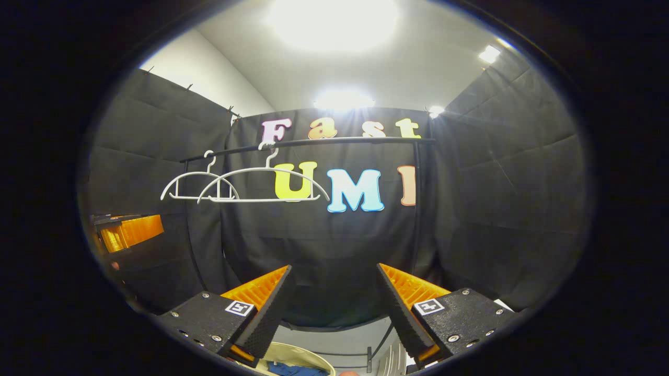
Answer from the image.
The camera is separated from pixel column 409, row 118 by 118.3 centimetres.
Going straight from pixel column 413, row 123 to pixel column 409, row 118 covers 7.2 centimetres.
The z-distance from the camera to pixel column 255, row 153 is 119.8 centimetres.
The distance from the camera to pixel column 297, row 73 is 197.6 centimetres.
